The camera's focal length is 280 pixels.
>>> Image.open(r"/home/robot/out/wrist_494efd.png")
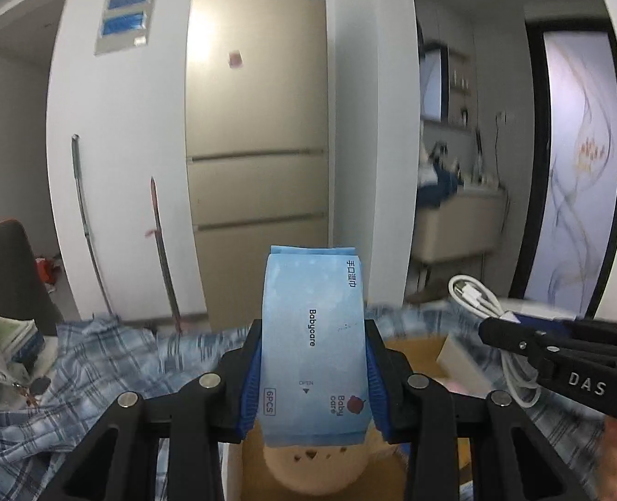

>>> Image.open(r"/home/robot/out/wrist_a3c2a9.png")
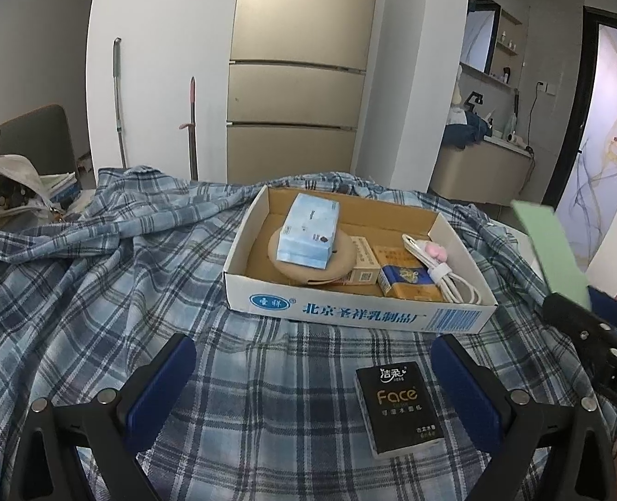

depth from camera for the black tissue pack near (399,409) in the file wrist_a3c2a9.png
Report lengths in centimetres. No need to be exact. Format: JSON {"value_cm": 15}
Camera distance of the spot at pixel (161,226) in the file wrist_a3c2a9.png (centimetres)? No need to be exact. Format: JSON {"value_cm": 29}
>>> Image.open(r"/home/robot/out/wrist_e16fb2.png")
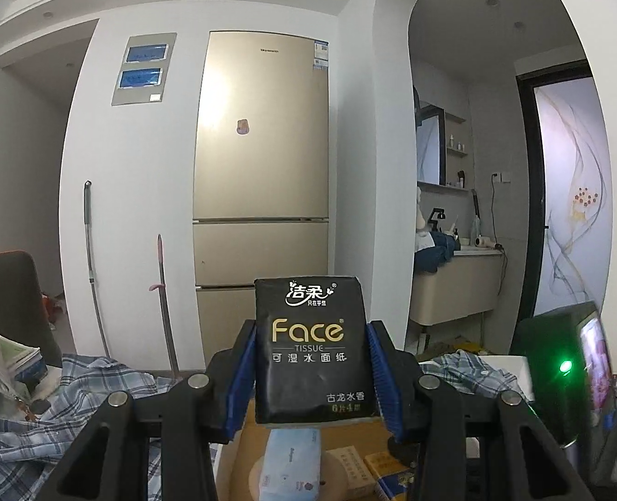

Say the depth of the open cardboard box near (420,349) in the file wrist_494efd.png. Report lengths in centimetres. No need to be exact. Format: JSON {"value_cm": 30}
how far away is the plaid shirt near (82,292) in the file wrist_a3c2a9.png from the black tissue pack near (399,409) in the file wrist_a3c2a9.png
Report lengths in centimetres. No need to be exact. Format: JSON {"value_cm": 27}
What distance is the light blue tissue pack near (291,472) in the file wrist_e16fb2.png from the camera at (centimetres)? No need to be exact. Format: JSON {"value_cm": 16}
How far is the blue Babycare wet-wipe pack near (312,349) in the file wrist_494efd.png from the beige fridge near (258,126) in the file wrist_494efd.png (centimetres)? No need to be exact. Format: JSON {"value_cm": 96}
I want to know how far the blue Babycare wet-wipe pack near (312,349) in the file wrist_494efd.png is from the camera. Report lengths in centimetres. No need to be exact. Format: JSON {"value_cm": 10}
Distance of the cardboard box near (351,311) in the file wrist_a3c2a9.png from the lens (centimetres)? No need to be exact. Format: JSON {"value_cm": 22}
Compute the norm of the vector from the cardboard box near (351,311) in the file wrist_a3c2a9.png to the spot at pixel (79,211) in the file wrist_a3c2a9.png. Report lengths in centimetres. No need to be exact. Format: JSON {"value_cm": 41}
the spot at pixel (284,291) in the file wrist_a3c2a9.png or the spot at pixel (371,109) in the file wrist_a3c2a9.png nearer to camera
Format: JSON {"value": "spot at pixel (284,291) in the file wrist_a3c2a9.png"}
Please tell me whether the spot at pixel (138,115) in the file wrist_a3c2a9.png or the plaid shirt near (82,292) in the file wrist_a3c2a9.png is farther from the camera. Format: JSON {"value": "spot at pixel (138,115) in the file wrist_a3c2a9.png"}
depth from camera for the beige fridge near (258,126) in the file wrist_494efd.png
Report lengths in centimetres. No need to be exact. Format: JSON {"value_cm": 91}
